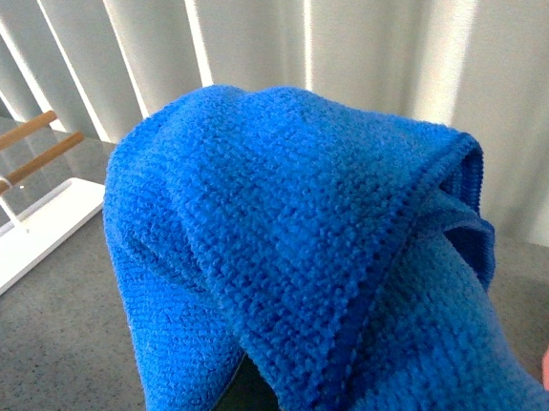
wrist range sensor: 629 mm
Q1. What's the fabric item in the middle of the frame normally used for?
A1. It looks like a towel, which is normally used for drying or wiping things.

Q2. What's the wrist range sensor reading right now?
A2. 629 mm

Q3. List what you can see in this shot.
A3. Blue towel, grey surface, pale curtain-like backdrop, white item with wooden bars, bit of something pink

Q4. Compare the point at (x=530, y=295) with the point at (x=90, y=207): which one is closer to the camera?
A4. the point at (x=530, y=295)

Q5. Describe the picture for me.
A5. A bunched-up blue towel fills most of the view above a speckled grey surface, with a pale pleated backdrop behind and a white item with wooden bars at the left.

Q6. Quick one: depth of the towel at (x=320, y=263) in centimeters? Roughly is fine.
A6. approximately 6 cm

